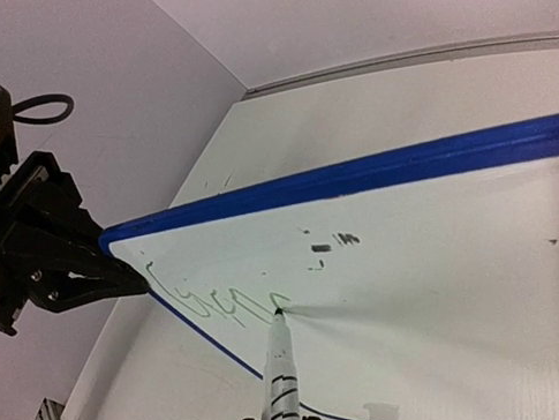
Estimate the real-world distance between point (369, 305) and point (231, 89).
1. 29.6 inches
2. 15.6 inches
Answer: 1
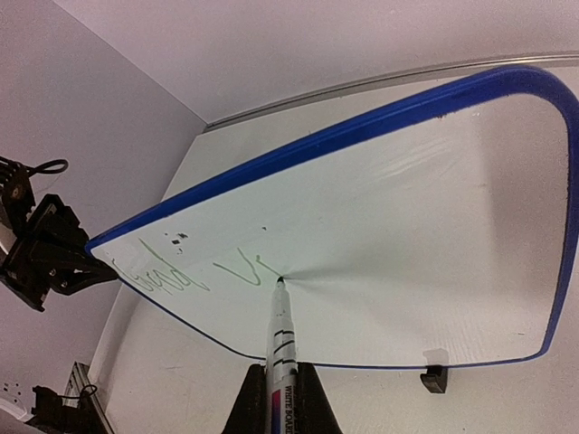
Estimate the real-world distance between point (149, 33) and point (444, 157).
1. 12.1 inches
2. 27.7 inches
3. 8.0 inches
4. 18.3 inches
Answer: 2
